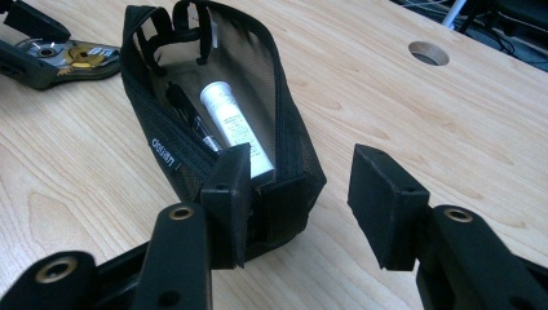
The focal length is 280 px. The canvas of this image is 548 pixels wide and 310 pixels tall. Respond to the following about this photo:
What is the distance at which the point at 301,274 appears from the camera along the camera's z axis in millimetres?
171

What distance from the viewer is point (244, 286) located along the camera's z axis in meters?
0.163

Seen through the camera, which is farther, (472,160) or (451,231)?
(472,160)

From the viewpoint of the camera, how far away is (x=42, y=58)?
0.755 feet

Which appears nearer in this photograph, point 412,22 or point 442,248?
point 442,248

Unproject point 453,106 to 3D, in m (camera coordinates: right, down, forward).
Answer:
(0.182, -0.049, 0.283)

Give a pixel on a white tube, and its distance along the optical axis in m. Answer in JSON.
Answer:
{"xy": [234, 127], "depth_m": 0.203}

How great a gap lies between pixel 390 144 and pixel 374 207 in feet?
0.579

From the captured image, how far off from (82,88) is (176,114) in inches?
3.47

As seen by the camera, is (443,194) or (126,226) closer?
(126,226)

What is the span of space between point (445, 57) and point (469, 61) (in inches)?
1.15

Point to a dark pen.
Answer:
[190,122]

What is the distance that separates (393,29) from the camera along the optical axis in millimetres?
363

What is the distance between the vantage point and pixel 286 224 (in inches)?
4.68

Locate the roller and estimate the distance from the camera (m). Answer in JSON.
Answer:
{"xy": [61, 61], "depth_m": 0.234}

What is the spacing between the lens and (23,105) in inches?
8.67

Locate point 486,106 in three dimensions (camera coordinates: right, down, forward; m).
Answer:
(0.222, -0.050, 0.290)

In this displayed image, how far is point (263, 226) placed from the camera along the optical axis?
0.121 metres

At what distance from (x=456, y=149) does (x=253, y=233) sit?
0.215 m

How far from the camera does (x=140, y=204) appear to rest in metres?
0.184
